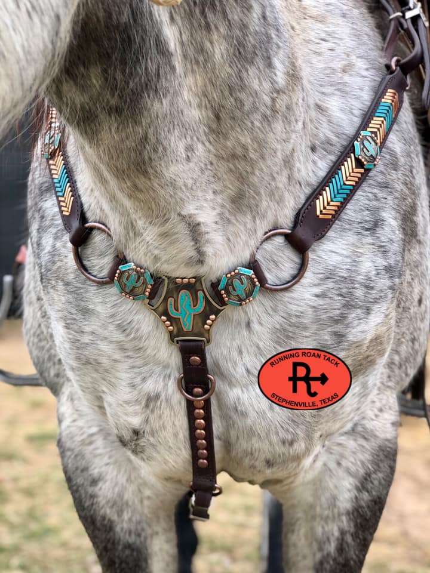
Input: Does the width of the round concho near (239,287) exceed 2 centimetres?
Output: yes
Input: need width of the metal ring near (300,270)
(in cm) Don't use digits.
Output: seven centimetres
Input: What's the distance to the metal ring near (300,270) from the camera position? (in cm) Don't use digits.
Output: one hundred thirty-one centimetres
Input: How far off is the round concho near (239,287) from whoever took this picture? (in cm) Don't use digits.
Output: one hundred twenty-eight centimetres
